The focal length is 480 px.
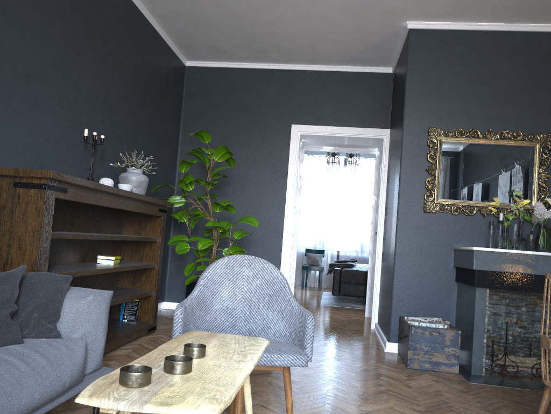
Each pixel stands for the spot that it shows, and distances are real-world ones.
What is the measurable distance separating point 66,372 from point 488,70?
4144mm

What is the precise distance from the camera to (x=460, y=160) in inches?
168

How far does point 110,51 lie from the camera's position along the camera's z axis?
3.97 m

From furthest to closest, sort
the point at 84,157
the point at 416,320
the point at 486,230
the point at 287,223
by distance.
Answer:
the point at 287,223 → the point at 486,230 → the point at 416,320 → the point at 84,157

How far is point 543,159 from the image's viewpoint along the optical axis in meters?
4.17

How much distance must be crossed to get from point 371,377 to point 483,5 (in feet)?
10.3

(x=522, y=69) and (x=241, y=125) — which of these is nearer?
(x=522, y=69)

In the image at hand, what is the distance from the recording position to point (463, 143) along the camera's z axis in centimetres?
427

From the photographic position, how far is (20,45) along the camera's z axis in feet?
9.41

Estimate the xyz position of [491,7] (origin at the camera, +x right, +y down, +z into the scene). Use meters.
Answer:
(1.82, -1.75, 4.03)

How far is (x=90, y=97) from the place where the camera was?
3698 millimetres

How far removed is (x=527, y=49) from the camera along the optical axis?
14.0 feet

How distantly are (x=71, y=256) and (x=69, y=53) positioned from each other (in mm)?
1455

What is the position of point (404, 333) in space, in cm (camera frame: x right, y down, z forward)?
(106, 97, 391)

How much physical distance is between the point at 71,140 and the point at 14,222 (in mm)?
1125

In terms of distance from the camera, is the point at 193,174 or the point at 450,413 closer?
the point at 450,413

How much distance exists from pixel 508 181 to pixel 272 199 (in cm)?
253

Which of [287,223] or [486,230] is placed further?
[287,223]

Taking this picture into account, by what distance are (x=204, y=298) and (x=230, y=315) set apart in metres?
0.17

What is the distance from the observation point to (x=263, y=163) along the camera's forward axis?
5657 millimetres

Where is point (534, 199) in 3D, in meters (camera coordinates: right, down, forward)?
(2.25, -0.13, 4.16)

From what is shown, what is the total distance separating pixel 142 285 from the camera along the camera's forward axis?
169 inches

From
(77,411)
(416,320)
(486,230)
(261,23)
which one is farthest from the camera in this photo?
(261,23)
